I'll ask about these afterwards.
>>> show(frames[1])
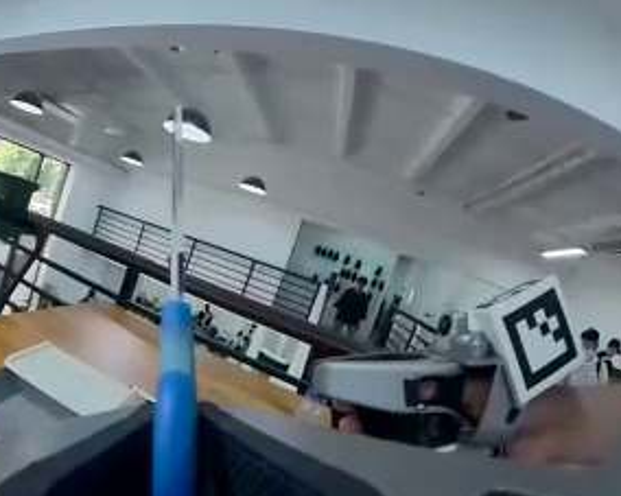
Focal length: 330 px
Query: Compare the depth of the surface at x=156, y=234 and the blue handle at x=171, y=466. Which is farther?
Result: the surface at x=156, y=234
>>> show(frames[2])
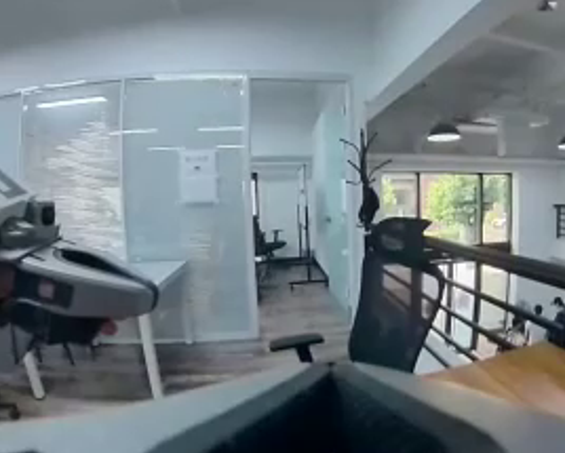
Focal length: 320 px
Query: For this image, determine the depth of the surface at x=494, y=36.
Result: 3.03 m
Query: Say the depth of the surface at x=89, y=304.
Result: 0.22 m
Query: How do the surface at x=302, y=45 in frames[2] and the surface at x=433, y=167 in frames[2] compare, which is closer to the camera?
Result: the surface at x=302, y=45 in frames[2]
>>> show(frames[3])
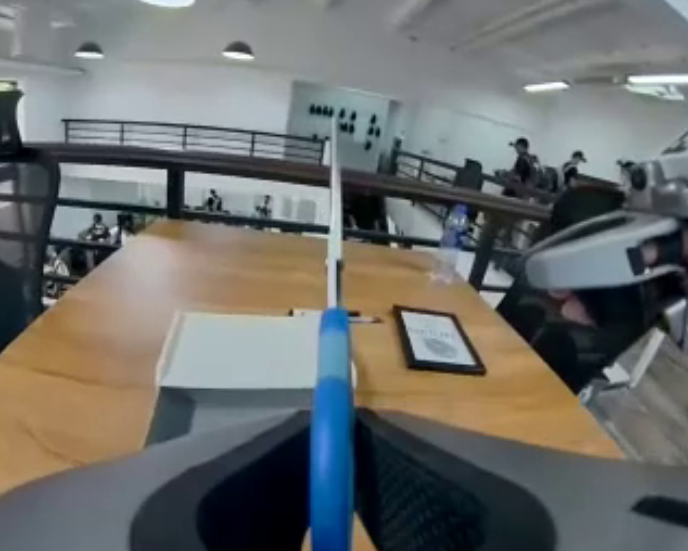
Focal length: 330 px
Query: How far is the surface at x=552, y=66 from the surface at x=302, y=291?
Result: 7.27 m
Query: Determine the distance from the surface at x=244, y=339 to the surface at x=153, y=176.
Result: 6.23 m
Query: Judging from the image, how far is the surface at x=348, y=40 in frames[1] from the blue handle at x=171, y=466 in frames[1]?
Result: 1.58 m
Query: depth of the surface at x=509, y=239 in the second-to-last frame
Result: 5.62 m
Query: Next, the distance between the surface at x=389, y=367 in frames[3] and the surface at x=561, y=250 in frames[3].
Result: 0.41 m
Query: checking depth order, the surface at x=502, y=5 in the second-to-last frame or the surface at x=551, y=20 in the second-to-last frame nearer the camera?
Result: the surface at x=502, y=5 in the second-to-last frame
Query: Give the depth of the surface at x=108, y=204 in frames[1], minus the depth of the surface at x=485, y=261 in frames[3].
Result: 5.38 m
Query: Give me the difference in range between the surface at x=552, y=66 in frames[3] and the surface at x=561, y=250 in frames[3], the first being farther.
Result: 4.87 m
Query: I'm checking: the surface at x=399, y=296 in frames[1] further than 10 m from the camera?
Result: nope
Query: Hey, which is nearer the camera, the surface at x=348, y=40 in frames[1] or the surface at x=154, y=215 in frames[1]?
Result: the surface at x=348, y=40 in frames[1]
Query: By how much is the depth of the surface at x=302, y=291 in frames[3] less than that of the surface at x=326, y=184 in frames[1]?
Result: 6.02 m
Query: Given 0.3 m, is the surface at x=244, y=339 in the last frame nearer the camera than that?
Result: nope
